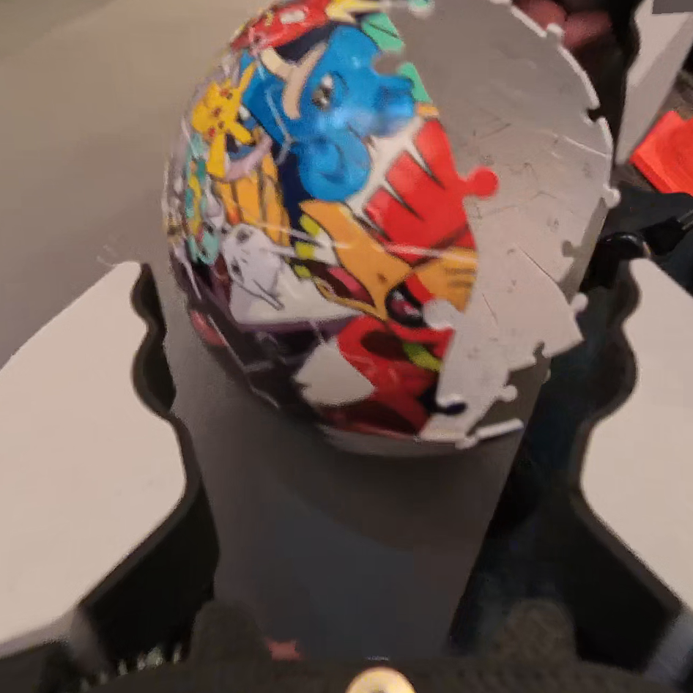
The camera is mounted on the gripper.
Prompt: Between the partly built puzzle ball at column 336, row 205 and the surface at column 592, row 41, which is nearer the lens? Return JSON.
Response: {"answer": "partly built puzzle ball at column 336, row 205"}

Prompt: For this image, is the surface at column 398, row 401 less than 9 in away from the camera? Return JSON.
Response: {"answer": true}

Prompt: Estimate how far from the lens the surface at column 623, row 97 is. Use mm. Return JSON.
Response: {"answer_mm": 179}

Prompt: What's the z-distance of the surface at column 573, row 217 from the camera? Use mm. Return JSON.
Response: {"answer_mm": 121}

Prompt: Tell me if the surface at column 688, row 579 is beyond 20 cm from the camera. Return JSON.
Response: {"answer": false}

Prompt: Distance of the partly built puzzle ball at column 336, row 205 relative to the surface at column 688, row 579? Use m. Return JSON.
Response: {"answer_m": 0.077}

